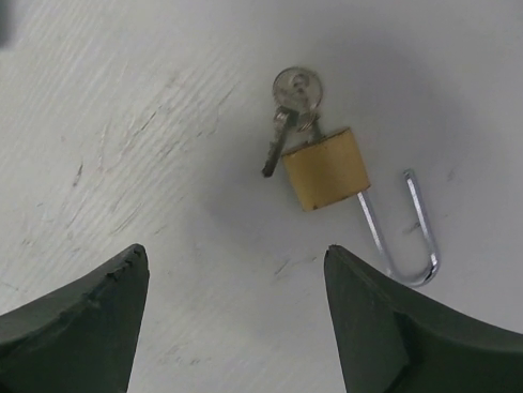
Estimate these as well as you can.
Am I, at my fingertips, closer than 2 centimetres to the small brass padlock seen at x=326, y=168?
No.
